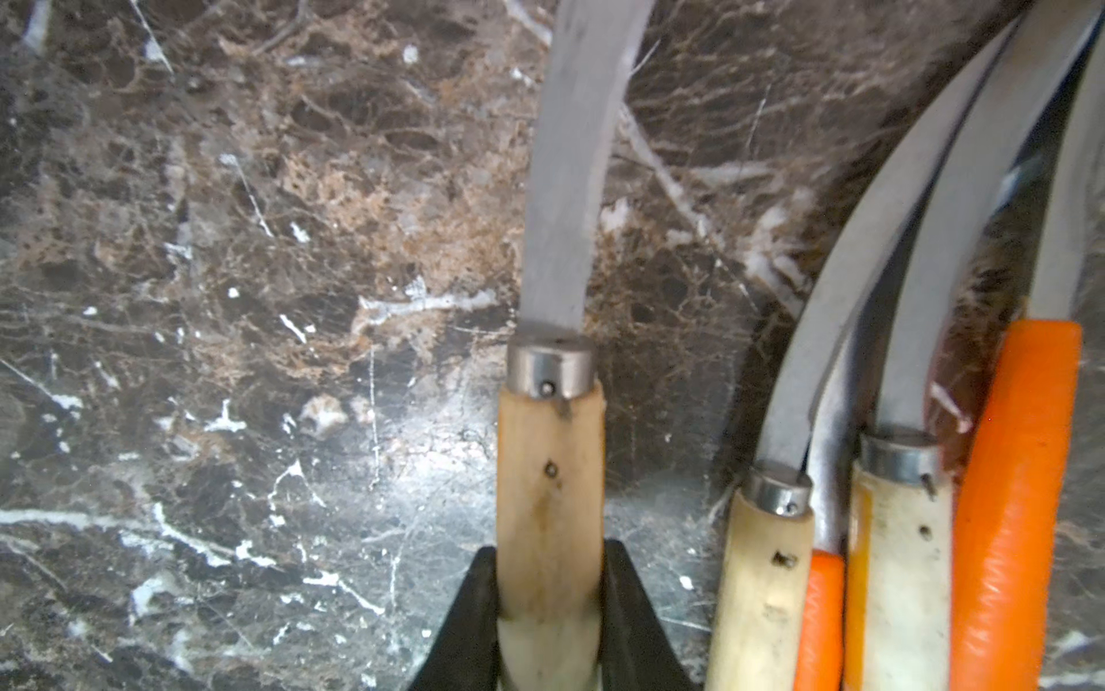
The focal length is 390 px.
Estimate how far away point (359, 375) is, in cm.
12.3
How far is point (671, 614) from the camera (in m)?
0.13
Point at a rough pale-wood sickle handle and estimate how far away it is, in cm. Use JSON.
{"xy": [550, 433], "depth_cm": 6.6}
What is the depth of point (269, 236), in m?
0.12
